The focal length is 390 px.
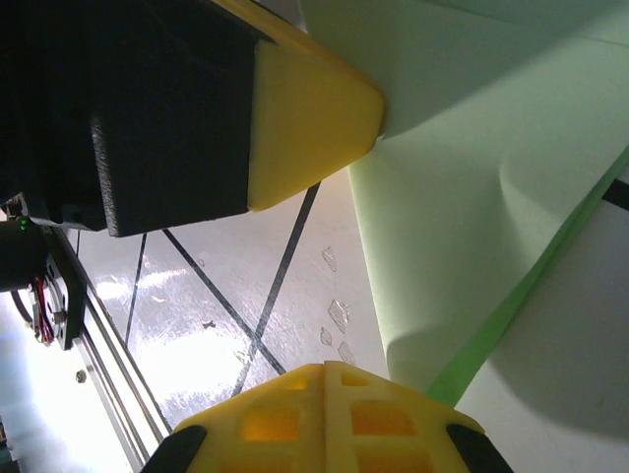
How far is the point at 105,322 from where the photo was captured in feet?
0.886

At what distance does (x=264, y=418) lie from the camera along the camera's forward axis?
0.234 feet

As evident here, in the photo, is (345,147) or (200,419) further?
(345,147)

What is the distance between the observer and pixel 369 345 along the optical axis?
11.2cm

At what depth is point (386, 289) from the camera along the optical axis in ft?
0.342

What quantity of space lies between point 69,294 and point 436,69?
30.8 cm

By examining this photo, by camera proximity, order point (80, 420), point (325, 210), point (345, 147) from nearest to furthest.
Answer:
point (345, 147)
point (325, 210)
point (80, 420)

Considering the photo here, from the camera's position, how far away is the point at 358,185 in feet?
0.357

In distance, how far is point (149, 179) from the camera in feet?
0.268

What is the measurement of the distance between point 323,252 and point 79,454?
14.76 inches

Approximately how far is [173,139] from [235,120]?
0.044ft

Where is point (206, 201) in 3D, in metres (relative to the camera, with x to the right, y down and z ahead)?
(-0.024, -0.008, 0.085)

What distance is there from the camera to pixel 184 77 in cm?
7.1

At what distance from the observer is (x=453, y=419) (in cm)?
6.4

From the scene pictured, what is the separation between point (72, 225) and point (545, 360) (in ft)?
0.371

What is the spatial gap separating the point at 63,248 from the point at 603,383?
364mm

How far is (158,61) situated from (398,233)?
0.066 metres

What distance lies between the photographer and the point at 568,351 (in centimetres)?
7.7

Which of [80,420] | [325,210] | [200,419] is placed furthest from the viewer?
[80,420]

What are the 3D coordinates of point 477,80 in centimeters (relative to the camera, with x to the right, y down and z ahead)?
(3.6, -3.4, 8.5)

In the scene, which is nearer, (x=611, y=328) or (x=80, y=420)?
(x=611, y=328)

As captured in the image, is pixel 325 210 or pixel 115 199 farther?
pixel 325 210

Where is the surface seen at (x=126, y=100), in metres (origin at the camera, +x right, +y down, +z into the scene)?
(-0.035, -0.026, 0.073)
